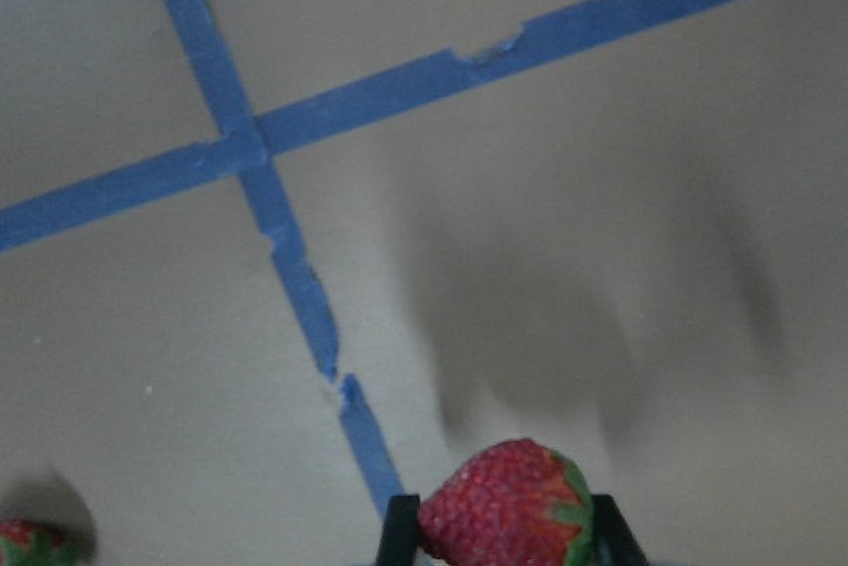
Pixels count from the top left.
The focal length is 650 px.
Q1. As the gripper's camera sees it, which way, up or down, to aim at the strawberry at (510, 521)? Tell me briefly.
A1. Direction: up.

